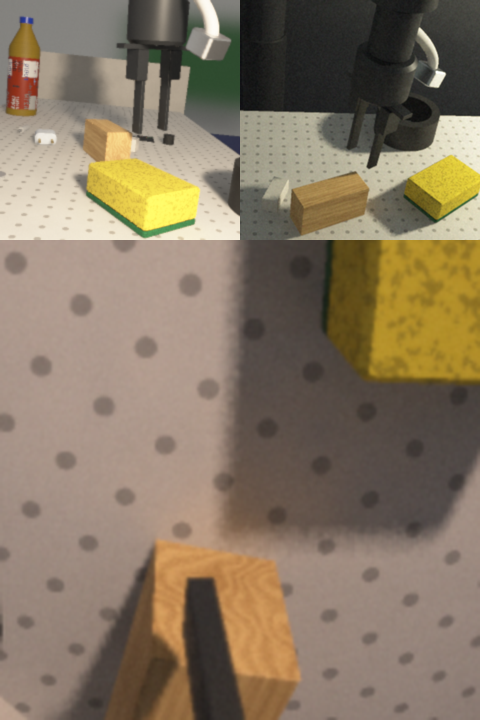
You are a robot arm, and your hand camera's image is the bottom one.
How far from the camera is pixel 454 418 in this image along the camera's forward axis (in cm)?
17.6

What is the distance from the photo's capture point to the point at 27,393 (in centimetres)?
16.0

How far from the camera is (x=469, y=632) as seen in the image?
218 mm

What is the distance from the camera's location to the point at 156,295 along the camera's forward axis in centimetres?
15.2

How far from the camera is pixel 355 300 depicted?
0.420 feet

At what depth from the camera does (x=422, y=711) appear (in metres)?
0.24

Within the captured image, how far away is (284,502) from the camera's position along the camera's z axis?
0.18 m

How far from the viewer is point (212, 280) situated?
0.496 feet

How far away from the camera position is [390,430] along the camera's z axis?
0.578 feet
